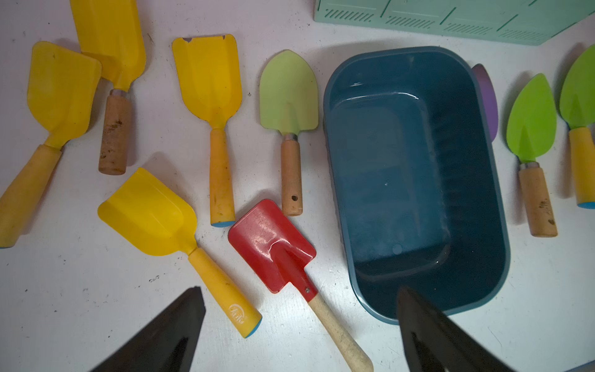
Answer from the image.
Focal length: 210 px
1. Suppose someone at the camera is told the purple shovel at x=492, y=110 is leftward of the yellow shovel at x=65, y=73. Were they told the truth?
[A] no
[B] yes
A
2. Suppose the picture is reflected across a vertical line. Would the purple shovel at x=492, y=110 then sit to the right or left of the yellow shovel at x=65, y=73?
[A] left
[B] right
A
